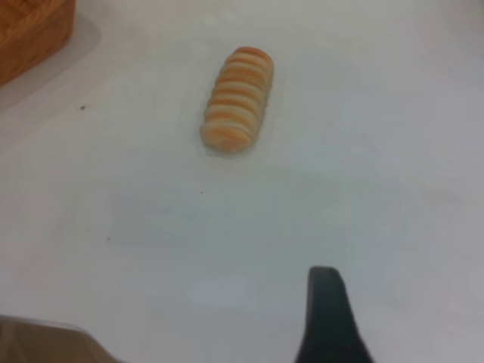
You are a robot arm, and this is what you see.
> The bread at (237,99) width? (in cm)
6.4 cm
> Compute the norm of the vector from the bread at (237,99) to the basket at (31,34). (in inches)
Looks like 9.1 in.
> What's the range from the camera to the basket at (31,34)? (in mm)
About 499 mm.
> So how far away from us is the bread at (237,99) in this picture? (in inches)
Around 19.7 in.
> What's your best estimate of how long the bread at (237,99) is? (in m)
Somewhere around 0.127 m.
